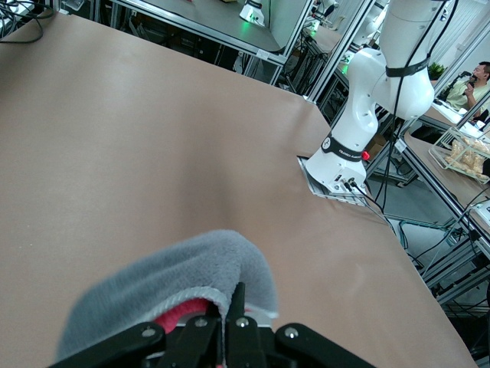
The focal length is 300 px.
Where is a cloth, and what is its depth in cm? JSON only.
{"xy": [203, 267], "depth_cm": 15.1}
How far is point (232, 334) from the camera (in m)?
0.11
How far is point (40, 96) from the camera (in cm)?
75.5
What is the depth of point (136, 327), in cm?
11.1
